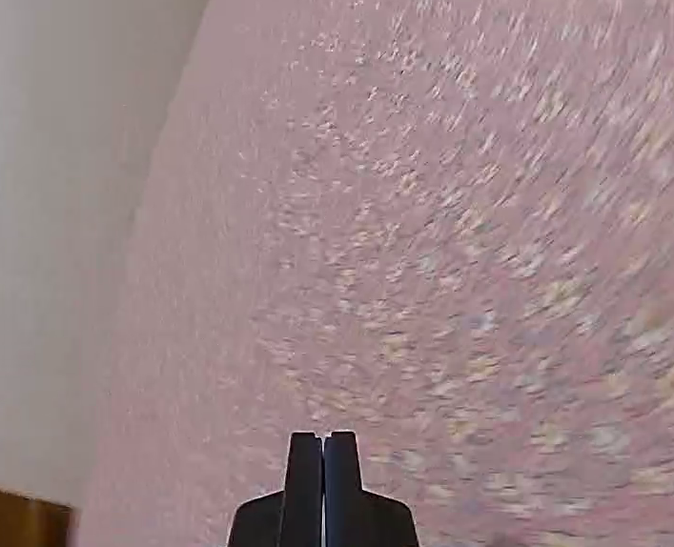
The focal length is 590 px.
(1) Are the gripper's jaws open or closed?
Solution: The gripper looks closed, with its two fingers almost touching.
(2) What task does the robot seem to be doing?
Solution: It seems to be moving over or towards a patterned surface that looks like fabric, but the exact task isn't clear.
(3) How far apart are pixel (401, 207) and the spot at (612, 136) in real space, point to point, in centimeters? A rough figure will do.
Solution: It comes to 11 cm.
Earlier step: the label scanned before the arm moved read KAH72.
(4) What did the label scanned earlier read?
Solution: KAH72
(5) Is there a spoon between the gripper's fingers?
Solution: No, there is no spoon between the fingers.
